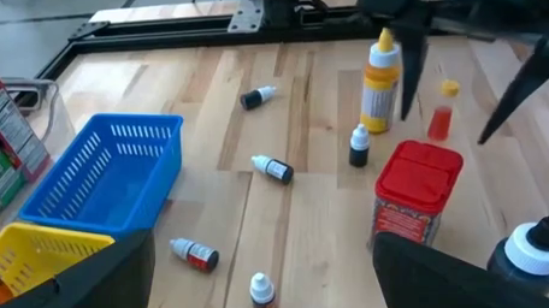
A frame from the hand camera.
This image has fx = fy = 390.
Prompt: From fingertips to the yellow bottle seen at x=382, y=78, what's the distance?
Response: Around 13.2 inches, I'd say.

